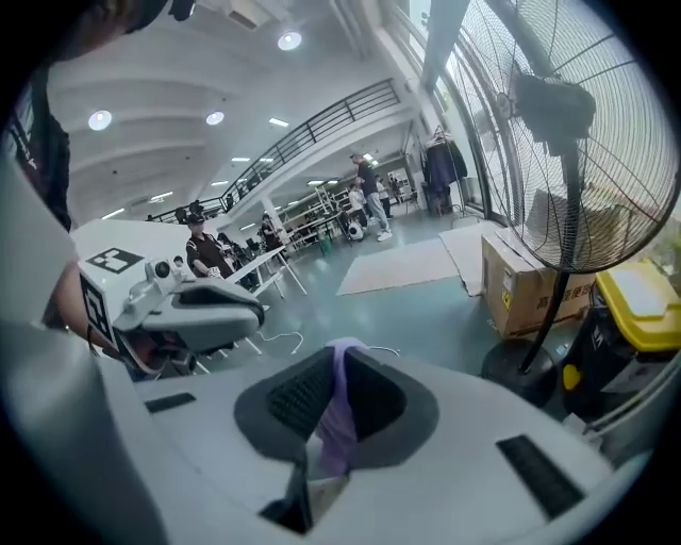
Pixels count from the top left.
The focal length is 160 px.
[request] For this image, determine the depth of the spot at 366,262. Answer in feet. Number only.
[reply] 7.5
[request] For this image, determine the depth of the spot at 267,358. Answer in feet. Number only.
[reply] 4.2
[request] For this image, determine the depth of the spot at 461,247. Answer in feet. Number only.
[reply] 5.2
